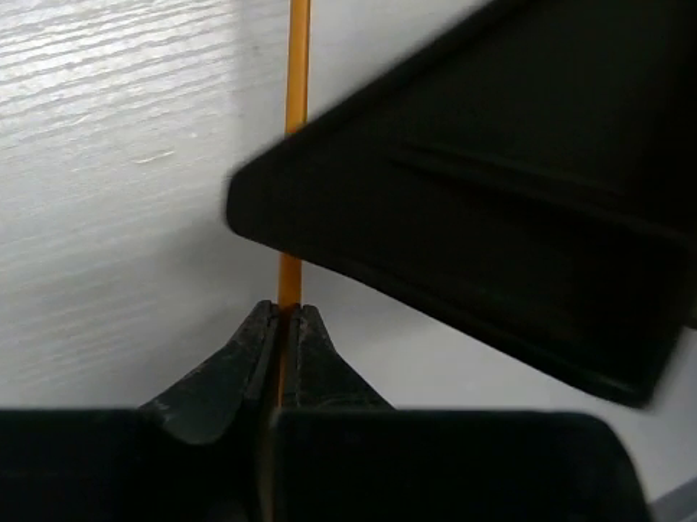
Query: How far from pixel (694,453) is pixel (290,469) (centimeters)? Answer in JSON.
Result: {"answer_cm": 30.1}
Query: Measure the orange chopstick located at (297,46) to pixel (212,58), straight line. Use centimeters. Answer in JSON.
Result: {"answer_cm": 4.1}
Query: Estimate the camera's range to pixel (212,58). Use centimeters. Answer in JSON.
Result: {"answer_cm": 16.7}
Query: What is the depth value of pixel (57,276) (centimeters)? Answer in JSON.
Result: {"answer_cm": 16.0}
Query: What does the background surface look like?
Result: It is a pale, whitish surface with fine grain-like lines on part of it.
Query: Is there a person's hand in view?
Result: No, there is no hand in view.
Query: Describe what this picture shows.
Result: Dark gripper jaws hold a thin orange stick over a pale surface, with a large black angular object covering part of the stick on the right.
